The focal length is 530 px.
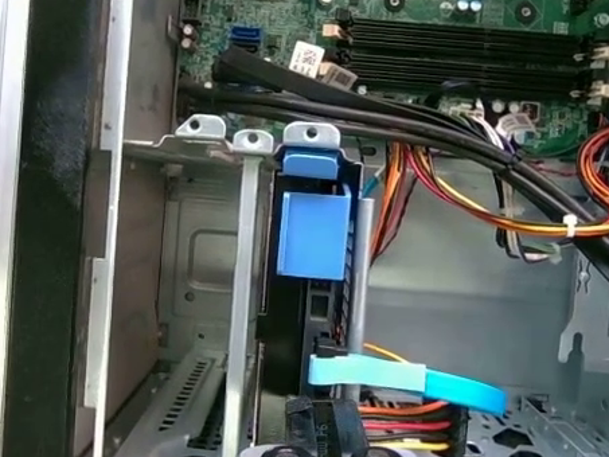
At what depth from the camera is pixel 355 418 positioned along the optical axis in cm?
14.5

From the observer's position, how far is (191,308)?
32.2cm

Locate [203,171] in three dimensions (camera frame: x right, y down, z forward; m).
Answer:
(-0.061, -0.034, 0.317)

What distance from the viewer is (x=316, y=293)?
0.171 meters

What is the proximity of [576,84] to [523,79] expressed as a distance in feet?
0.095

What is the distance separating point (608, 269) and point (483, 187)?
10.3 centimetres

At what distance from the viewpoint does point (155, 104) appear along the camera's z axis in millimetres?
264

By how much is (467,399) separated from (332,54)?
0.199 m

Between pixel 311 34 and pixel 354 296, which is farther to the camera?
pixel 311 34

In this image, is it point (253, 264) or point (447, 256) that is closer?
point (253, 264)

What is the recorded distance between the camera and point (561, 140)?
304 millimetres

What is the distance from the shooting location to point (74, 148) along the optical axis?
0.476 feet

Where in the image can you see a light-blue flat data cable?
(425,382)

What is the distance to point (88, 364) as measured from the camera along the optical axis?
6.15 inches

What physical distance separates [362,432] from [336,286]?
0.158 feet

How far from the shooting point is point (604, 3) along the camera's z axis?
30.0cm

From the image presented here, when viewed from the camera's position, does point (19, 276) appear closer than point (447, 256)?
Yes

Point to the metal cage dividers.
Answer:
(244,282)

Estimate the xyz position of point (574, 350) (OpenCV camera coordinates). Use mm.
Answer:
(137, 62, 274)
